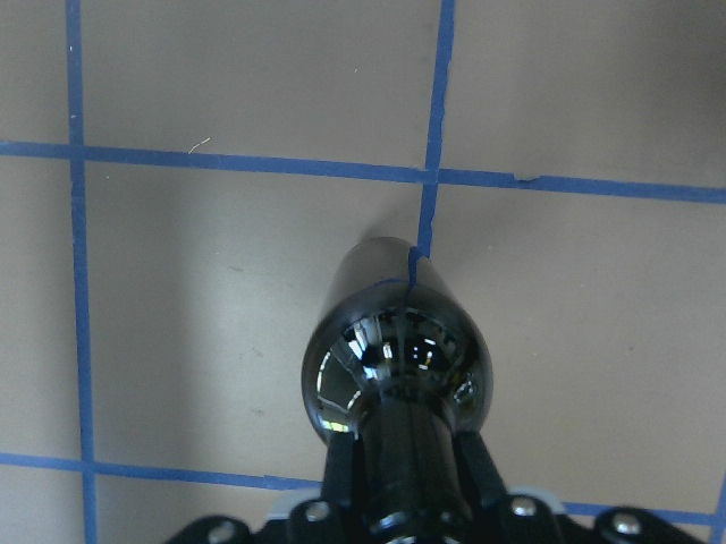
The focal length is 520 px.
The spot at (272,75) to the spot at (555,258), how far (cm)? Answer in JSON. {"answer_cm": 22.4}
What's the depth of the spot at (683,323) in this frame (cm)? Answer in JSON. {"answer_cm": 36.2}
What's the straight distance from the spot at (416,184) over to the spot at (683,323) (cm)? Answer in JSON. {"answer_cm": 20.9}
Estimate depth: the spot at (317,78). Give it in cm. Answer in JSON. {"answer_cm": 34.0}
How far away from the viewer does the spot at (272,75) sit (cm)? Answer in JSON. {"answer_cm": 34.1}
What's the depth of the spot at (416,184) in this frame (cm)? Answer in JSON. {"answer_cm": 35.1}
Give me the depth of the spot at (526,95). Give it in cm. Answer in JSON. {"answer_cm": 33.6}
